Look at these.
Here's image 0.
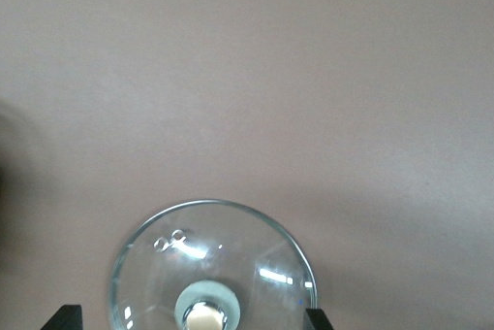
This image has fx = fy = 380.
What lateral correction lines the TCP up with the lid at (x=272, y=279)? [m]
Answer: right: 0.073
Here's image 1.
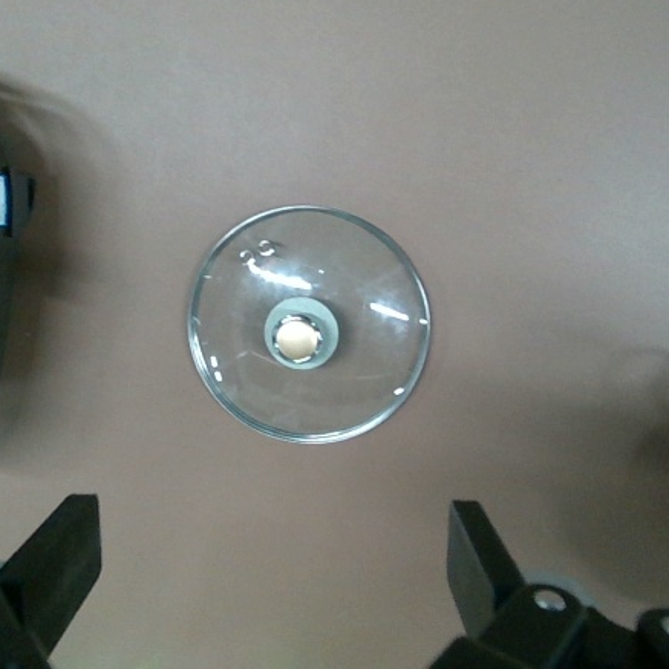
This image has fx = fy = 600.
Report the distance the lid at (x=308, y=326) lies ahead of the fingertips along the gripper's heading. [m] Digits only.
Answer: 0.375
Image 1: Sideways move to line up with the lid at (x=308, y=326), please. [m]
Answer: right: 0.006
